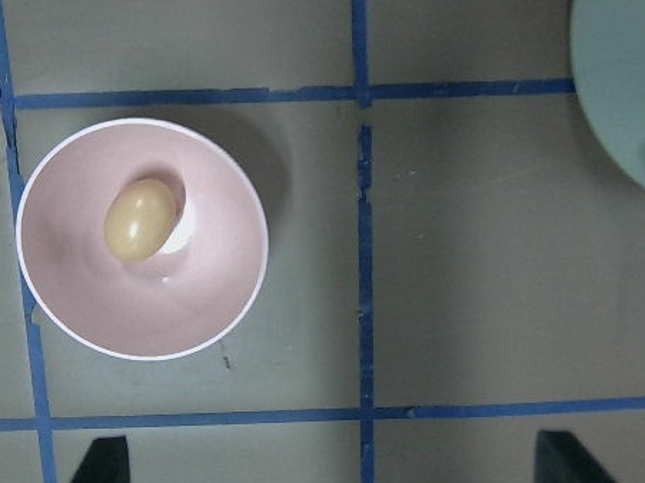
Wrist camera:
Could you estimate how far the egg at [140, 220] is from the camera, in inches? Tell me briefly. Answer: Measured from the camera, the egg at [140, 220] is 16.2 inches away.
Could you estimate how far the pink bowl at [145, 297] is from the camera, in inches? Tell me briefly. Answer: Measured from the camera, the pink bowl at [145, 297] is 17.6 inches away.
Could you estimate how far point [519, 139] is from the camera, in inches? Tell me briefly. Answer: Measured from the camera, point [519, 139] is 18.2 inches away.
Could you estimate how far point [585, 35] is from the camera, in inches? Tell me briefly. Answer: Measured from the camera, point [585, 35] is 16.0 inches away.
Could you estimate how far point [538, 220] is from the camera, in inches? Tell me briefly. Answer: Measured from the camera, point [538, 220] is 18.8 inches away.
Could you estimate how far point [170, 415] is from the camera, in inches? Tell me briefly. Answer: Measured from the camera, point [170, 415] is 19.4 inches away.
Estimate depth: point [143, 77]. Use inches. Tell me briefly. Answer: Relative to the camera, point [143, 77] sits at a depth of 17.0 inches.
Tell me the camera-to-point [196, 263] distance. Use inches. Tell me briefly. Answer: Point [196, 263] is at a depth of 17.8 inches.
